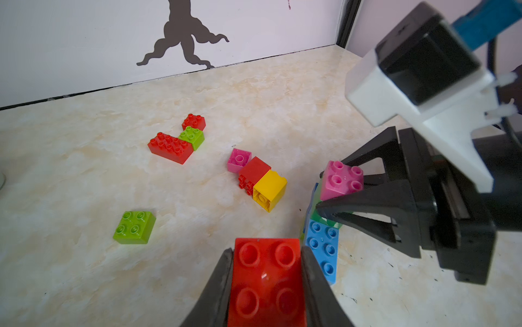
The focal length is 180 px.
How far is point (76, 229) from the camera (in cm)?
22.9
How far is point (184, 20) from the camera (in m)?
0.466
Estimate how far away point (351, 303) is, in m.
0.200
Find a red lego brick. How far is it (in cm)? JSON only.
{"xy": [267, 295], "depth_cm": 7.3}
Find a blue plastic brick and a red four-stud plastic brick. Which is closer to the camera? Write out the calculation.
Blue plastic brick: at (321, 235), depth ≈ 18.5 cm
Red four-stud plastic brick: at (256, 168), depth ≈ 26.9 cm
Comparison: 18.5 < 26.9
Closer: blue plastic brick
